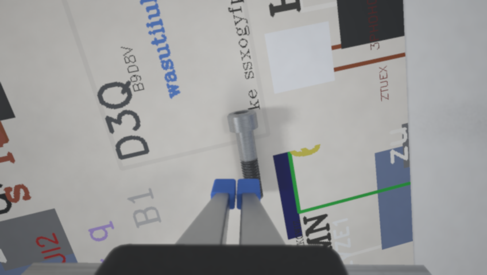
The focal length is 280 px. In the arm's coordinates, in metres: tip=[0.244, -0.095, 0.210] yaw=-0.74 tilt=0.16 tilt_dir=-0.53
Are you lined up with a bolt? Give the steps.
Bolt: at (246, 142)
Going straight down, the gripper lands at: (220, 134)
Offset right in the picture ≈ 0.020 m
Offset up in the picture ≈ -0.002 m
Picture right, in the arm's axes = (cos(yaw), sin(yaw)) = (cos(-0.74), sin(-0.74)) = (0.738, -0.674)
Picture up, in the arm's axes = (-sin(yaw), cos(yaw)) = (0.674, 0.738)
Move = offset right · picture right + offset up · picture up = 0.020 · (0.738, -0.674) + (-0.002) · (0.674, 0.738) = (0.013, -0.015) m
New position = tip + move = (0.244, -0.095) + (0.013, -0.015) = (0.257, -0.110) m
Length of the move = √(0.013² + (-0.015)²) = 0.01985 m
Lined up (within 0.02 m)? 0.01985 < 0.02, so yes
